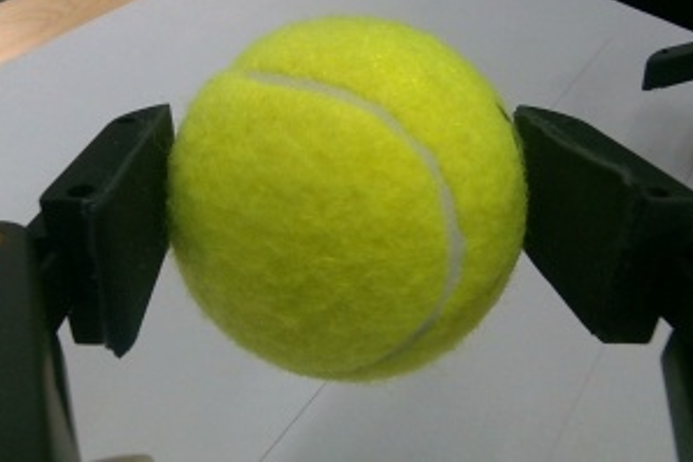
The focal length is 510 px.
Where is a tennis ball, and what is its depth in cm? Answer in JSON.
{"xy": [347, 175], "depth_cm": 7.8}
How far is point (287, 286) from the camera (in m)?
0.084
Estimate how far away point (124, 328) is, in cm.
8.3
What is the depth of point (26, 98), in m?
0.321
